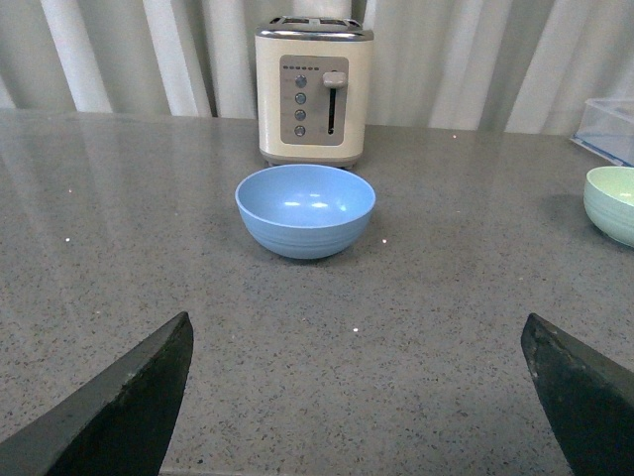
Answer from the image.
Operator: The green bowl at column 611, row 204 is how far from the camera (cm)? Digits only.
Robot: 40
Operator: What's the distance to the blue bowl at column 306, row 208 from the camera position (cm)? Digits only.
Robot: 44
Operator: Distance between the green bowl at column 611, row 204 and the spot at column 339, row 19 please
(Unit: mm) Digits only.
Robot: 494
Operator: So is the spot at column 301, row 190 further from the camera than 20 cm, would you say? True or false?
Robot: True
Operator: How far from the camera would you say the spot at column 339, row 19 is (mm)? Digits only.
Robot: 653
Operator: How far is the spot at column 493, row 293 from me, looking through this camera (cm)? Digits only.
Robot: 35
